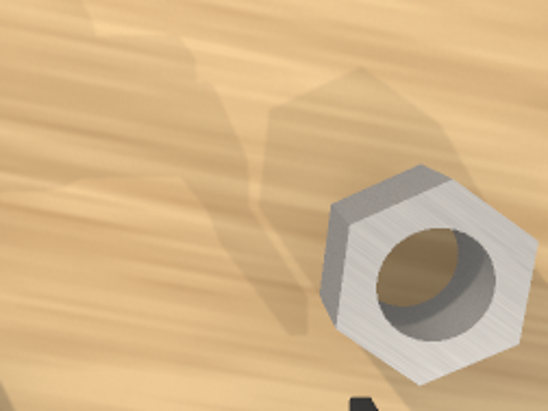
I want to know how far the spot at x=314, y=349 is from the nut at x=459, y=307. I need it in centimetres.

3.5 cm

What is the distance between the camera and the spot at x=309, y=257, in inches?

6.2 in

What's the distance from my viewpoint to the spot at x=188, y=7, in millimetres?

143 mm

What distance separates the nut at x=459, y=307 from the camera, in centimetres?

15.2 cm

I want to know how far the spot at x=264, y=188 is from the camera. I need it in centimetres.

15.3 cm

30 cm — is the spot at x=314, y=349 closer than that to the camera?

yes

